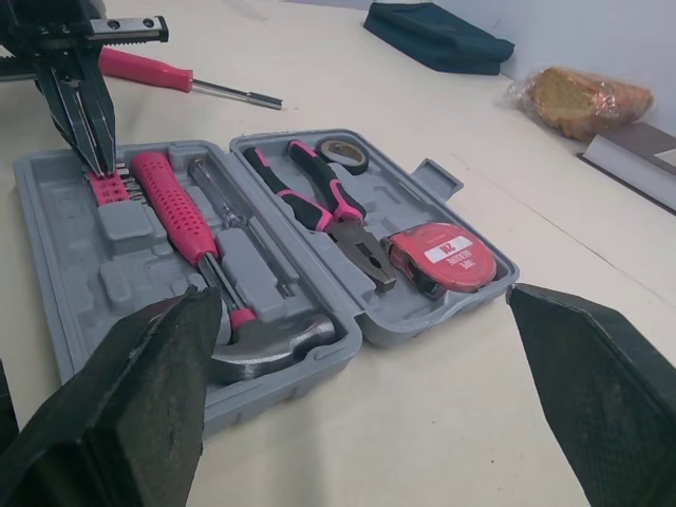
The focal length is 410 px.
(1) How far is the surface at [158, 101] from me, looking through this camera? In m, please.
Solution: ~0.364 metres
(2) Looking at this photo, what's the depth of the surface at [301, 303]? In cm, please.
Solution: ~21.4 centimetres
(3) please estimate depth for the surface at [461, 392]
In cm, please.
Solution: ~21.3 centimetres
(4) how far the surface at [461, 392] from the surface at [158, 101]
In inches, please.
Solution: ~13.3 inches
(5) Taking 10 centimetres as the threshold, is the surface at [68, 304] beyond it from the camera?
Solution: Yes
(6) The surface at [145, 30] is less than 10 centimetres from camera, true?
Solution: No
